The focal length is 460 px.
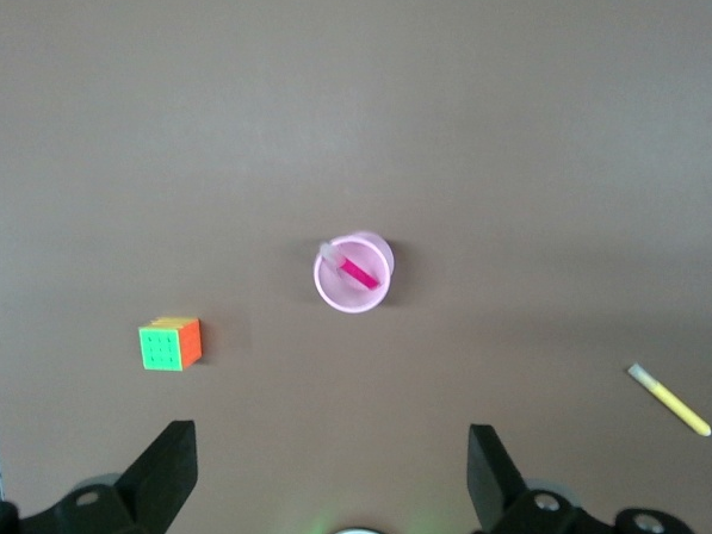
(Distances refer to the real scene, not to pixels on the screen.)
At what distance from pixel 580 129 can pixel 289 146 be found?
36.7 cm

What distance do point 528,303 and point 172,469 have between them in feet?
1.807

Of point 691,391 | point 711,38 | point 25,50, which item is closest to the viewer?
point 711,38

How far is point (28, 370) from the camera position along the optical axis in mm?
760

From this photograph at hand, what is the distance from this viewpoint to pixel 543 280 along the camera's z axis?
59.8cm

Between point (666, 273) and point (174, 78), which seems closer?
point (666, 273)

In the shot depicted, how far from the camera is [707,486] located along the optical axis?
607 mm

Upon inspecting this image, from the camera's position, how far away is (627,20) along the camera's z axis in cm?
53.1

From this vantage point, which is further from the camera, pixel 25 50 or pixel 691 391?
pixel 25 50

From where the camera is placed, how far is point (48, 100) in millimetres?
669

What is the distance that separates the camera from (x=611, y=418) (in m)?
0.614

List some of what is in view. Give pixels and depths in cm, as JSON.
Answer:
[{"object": "brown table", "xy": [548, 141], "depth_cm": 56.8}]

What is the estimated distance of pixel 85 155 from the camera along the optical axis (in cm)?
67.4

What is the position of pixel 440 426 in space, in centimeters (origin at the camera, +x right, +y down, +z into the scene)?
(12.2, 22.9, 65.6)

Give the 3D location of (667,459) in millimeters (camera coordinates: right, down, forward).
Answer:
(422, 261, 610)

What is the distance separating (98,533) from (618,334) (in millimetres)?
640

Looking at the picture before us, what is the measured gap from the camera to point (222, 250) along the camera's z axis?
665 mm

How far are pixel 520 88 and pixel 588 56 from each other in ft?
0.271
